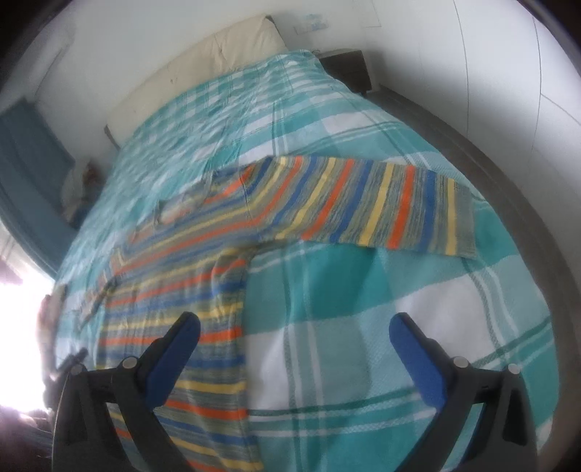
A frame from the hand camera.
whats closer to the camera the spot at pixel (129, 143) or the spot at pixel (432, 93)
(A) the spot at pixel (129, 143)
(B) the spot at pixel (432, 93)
B
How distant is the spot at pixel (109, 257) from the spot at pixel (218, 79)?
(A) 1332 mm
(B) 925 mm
A
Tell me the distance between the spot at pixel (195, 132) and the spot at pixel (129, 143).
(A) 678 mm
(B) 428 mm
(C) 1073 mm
C
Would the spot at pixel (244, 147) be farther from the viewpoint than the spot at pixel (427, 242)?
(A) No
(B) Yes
B
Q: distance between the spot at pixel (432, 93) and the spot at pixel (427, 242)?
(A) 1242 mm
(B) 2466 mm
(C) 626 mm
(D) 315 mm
A
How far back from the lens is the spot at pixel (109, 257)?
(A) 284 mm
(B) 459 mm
B
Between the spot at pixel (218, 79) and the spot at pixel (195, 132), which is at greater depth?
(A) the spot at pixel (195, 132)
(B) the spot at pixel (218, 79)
B
